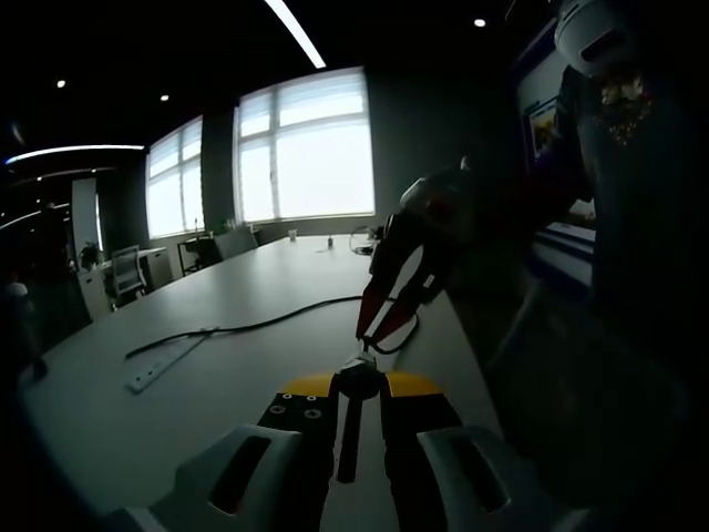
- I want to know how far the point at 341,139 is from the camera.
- Roughly 2.3 m.
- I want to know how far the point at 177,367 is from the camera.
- Roughly 0.3 m.
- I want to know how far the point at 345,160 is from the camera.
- Roughly 2.4 m.
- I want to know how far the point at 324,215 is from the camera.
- Roughly 2.6 m.
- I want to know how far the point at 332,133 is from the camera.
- Roughly 2.3 m.
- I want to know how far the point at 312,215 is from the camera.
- Roughly 2.6 m.
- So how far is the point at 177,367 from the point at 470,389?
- Roughly 0.5 m.
